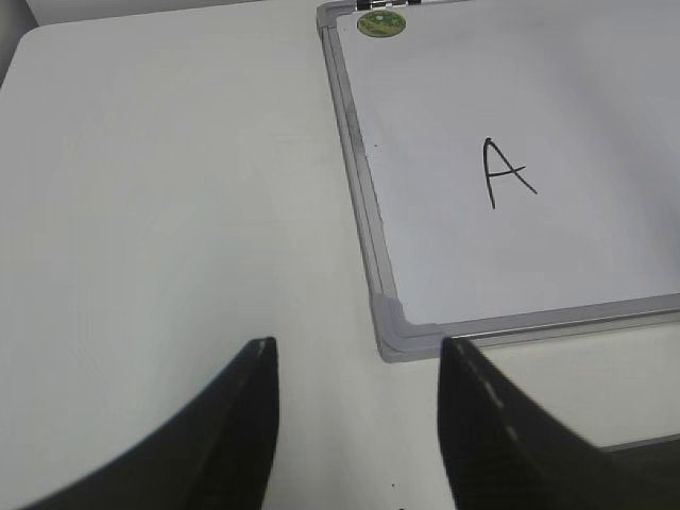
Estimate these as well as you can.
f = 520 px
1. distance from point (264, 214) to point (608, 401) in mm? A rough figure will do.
approximately 295 millimetres
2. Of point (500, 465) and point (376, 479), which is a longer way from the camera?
point (376, 479)
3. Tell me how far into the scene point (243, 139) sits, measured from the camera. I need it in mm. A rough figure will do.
approximately 509 millimetres
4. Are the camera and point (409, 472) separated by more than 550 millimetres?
nope
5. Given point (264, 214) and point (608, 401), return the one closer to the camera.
point (608, 401)
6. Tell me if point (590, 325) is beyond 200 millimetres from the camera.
yep
